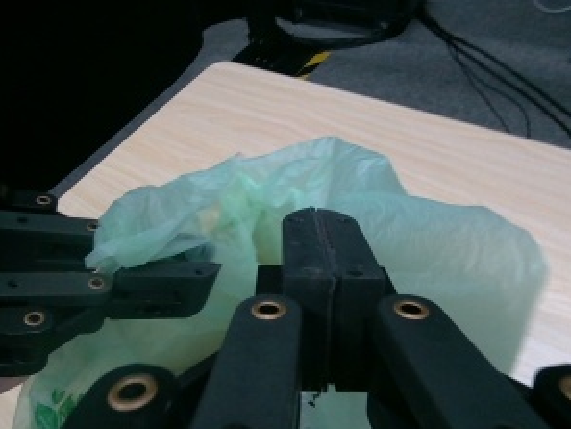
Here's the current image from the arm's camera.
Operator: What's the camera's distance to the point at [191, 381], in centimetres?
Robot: 6.6
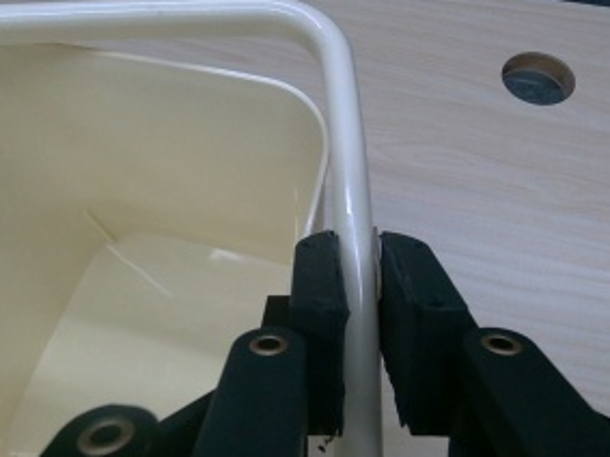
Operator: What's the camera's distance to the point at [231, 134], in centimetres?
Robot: 20.7
